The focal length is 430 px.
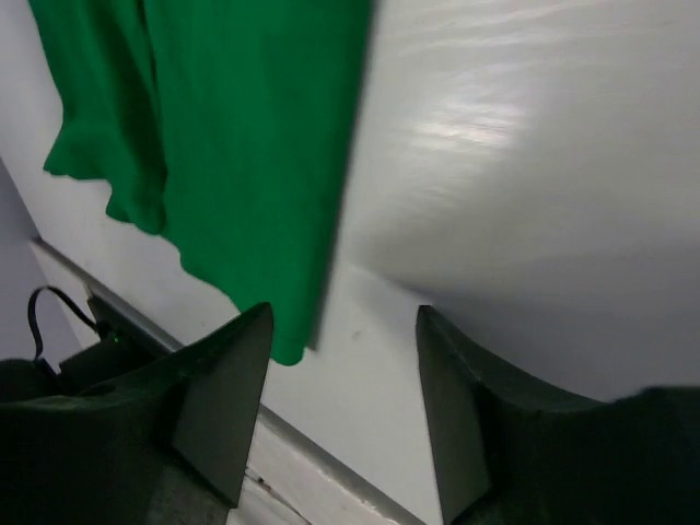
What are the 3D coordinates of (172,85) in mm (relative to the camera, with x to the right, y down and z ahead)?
(-83, -77, 189)

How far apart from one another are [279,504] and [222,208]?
28.1 cm

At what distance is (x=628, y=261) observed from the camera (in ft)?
0.329

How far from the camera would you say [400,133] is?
0.412ft

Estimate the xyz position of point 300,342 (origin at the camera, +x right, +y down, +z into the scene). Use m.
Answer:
(-0.028, 0.040, 0.206)

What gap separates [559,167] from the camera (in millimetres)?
101

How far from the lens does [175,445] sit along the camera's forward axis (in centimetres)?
7.4

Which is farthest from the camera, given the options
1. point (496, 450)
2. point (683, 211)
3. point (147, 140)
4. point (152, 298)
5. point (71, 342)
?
point (71, 342)

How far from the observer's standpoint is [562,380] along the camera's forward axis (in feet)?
0.415

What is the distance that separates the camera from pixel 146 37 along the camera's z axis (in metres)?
0.185

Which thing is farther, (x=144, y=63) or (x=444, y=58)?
(x=144, y=63)

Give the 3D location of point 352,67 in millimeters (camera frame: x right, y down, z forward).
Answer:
(-2, -56, 125)

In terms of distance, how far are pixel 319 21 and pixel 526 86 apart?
2.48 inches

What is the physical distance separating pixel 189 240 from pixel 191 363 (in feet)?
0.566

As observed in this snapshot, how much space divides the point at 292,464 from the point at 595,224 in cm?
26.6

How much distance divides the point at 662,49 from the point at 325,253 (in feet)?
0.403

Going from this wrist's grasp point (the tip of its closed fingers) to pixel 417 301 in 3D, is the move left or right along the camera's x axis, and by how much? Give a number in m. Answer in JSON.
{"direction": "right", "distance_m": 0.026}

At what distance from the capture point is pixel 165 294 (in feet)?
1.070

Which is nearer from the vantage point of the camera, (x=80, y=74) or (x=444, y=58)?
(x=444, y=58)

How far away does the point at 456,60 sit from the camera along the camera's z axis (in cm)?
10.6

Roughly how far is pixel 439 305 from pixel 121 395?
0.331 feet

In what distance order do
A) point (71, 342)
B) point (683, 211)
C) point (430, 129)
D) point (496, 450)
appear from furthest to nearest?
point (71, 342), point (430, 129), point (683, 211), point (496, 450)

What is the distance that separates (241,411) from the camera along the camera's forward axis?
112 millimetres

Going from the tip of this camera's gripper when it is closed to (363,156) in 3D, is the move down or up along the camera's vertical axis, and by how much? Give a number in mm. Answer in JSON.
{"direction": "up", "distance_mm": 52}

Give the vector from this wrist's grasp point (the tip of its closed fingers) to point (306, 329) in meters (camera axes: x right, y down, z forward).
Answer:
(-0.019, 0.014, 0.052)

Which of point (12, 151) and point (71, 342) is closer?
point (12, 151)

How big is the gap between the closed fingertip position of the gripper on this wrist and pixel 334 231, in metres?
0.034
